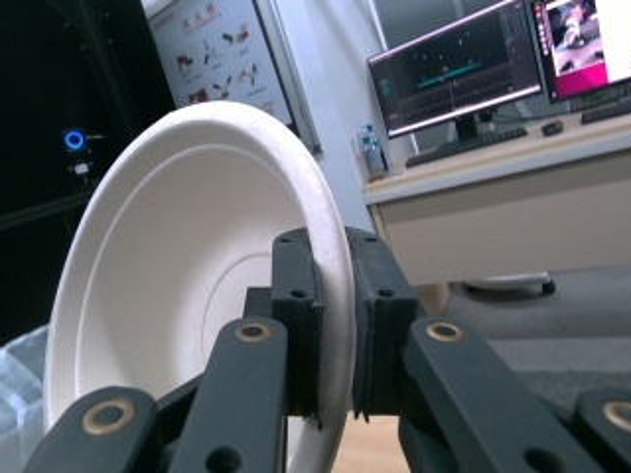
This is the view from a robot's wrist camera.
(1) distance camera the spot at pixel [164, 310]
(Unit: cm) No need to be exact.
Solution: Roughly 19 cm.
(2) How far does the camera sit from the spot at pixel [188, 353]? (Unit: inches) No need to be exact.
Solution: Roughly 8 in.
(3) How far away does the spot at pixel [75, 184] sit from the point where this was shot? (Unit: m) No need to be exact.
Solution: Roughly 1.45 m.
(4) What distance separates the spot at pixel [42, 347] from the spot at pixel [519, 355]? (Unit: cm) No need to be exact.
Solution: Roughly 155 cm.
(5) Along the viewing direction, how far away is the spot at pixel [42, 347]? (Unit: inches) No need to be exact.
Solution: Roughly 17 in.
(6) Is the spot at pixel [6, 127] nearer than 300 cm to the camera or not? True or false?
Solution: True.
